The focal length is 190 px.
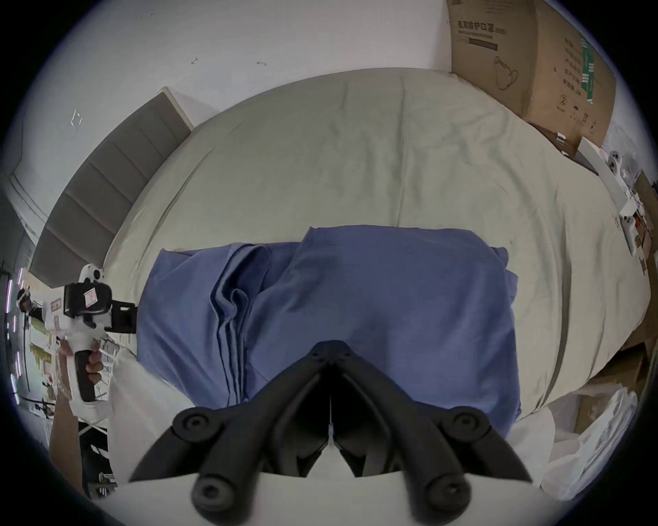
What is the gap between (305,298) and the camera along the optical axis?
0.158 meters

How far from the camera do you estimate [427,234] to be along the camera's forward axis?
0.539 ft

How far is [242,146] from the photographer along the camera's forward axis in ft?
1.222

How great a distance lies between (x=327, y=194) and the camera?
22.8cm

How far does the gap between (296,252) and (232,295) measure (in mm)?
72

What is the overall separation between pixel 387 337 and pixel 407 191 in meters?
0.162

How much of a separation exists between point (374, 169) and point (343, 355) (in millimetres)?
228

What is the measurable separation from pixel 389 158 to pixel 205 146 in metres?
0.586

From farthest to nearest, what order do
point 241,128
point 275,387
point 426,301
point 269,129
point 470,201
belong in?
point 241,128
point 269,129
point 470,201
point 426,301
point 275,387

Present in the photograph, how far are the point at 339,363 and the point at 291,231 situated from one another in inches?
6.51

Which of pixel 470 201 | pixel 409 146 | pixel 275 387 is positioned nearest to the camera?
pixel 275 387

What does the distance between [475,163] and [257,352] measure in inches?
13.80

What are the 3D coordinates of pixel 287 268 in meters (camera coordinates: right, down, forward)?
(-0.039, 0.005, 0.180)

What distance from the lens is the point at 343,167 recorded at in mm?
246

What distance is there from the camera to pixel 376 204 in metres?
0.205

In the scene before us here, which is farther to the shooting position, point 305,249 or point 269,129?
point 269,129

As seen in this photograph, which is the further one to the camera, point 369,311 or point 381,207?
point 381,207

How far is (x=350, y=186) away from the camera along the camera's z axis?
0.741ft

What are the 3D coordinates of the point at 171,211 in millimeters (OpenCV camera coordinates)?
(-355, -117, 335)

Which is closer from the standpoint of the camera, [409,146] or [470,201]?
[470,201]

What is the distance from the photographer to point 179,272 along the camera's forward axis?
18.6 cm

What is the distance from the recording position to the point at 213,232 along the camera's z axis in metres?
0.252

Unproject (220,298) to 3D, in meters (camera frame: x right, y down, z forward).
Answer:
(-0.099, 0.032, 0.159)
